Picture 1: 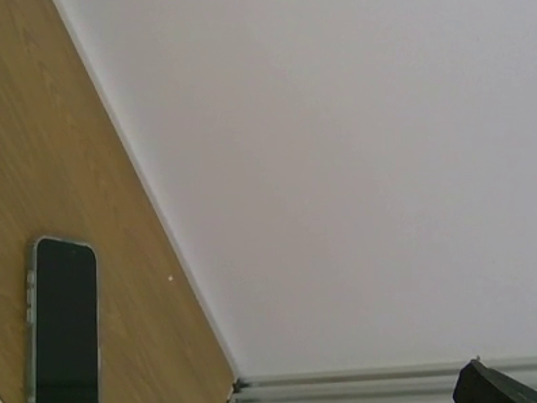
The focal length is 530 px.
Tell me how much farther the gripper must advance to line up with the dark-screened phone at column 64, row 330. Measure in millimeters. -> 269 mm
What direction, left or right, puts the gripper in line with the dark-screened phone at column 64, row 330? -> Left
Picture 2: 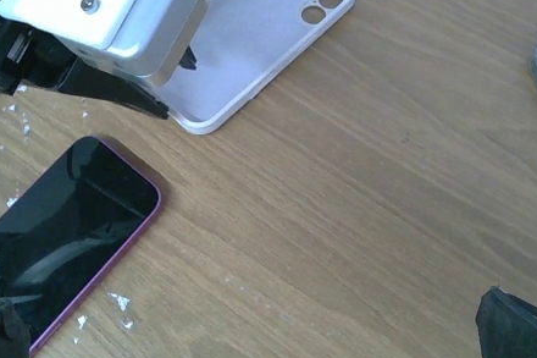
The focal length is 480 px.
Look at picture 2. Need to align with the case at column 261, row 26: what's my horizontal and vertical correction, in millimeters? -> Right 7 mm / up 11 mm
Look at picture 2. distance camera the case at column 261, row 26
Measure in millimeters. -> 319 mm
